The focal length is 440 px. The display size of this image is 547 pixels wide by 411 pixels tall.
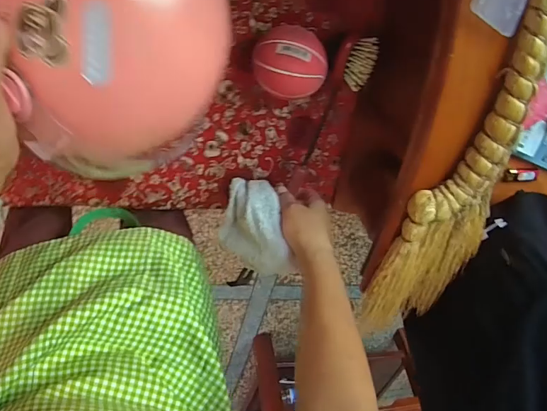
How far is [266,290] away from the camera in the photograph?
1.472 meters

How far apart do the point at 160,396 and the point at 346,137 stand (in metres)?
0.429

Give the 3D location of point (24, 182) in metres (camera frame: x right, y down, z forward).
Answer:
(-0.353, -0.035, 0.551)

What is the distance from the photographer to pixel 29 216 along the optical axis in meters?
0.653

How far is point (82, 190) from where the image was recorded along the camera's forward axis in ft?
1.943

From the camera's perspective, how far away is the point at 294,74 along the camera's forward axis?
474 mm

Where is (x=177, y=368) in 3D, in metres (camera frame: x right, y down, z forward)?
(-0.107, 0.195, 0.488)

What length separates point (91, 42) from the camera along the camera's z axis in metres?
0.250

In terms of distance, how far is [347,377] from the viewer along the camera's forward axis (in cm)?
39.7

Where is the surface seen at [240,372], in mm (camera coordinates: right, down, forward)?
(-113, 718, 1803)

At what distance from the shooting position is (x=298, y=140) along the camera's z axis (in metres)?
0.620

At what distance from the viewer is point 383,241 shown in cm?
51.5

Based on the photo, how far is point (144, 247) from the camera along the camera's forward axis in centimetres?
57.0
